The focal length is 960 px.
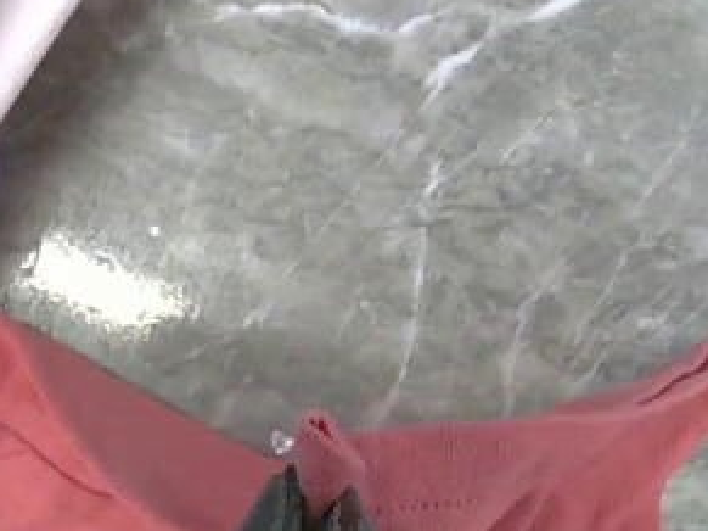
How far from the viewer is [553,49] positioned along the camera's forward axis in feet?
0.970

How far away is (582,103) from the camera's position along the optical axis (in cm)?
29.6

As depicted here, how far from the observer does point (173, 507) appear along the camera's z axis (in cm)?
24.7

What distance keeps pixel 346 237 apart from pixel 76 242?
0.247 feet

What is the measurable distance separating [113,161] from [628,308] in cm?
15.8

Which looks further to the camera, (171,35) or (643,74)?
(643,74)

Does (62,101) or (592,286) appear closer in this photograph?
(62,101)

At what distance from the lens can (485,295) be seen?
285 mm

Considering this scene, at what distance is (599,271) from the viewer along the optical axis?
29.2cm

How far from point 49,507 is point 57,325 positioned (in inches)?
1.97

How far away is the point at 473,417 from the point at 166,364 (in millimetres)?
91

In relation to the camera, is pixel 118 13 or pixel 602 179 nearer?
pixel 118 13

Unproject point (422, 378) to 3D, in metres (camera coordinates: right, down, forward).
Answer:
(0.020, 0.033, 0.279)

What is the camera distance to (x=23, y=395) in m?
0.255

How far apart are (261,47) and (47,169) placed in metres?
0.069

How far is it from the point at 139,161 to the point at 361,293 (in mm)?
72

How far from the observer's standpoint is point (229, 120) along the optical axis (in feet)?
0.902

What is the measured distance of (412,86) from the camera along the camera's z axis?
28.6cm

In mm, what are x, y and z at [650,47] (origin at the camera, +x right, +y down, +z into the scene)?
(91, -66, 302)

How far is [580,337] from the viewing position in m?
0.289

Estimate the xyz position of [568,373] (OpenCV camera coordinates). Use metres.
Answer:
(0.065, 0.033, 0.287)
